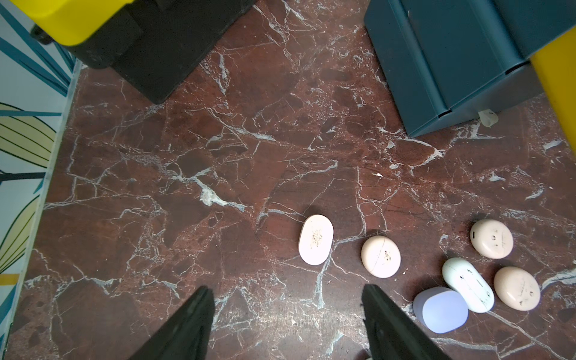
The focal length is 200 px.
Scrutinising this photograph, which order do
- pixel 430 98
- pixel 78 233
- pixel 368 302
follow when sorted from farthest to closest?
pixel 78 233 → pixel 430 98 → pixel 368 302

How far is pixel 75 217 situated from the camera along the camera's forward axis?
276 millimetres

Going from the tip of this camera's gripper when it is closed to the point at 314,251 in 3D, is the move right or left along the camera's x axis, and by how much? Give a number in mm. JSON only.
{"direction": "right", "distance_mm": 34}

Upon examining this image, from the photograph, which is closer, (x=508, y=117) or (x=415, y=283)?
(x=415, y=283)

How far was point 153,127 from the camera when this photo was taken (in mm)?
301

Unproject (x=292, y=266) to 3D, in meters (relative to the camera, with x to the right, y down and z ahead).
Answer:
(0.006, 0.111, 0.274)

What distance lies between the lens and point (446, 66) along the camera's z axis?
22.1cm

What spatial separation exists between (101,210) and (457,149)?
1.731ft

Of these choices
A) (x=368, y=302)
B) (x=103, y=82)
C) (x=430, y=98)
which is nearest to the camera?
(x=368, y=302)

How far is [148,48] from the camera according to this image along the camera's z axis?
231 mm

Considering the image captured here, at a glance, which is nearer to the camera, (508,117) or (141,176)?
(141,176)

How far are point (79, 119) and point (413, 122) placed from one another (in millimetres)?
492

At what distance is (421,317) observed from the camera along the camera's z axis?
9.86 inches

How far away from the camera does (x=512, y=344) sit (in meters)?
0.268

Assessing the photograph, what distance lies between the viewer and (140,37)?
0.215m

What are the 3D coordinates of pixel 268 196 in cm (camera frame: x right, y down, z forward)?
(-2.7, 2.4, 28.9)

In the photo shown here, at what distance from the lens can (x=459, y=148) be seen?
1.019ft

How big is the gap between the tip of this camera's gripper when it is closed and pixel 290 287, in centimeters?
19.4

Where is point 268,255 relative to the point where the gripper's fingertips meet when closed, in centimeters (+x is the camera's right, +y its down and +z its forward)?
(-2.7, 4.8, 18.0)

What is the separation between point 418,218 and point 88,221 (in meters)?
0.463

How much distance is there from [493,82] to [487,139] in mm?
184

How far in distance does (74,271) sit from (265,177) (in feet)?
0.904

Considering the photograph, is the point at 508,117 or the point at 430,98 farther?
the point at 508,117

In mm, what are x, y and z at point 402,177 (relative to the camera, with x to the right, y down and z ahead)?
(171, -2, 300)

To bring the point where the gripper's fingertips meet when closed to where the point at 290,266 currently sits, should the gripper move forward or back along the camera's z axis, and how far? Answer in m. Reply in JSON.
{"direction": "forward", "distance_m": 0.179}

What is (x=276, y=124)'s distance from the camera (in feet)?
1.012
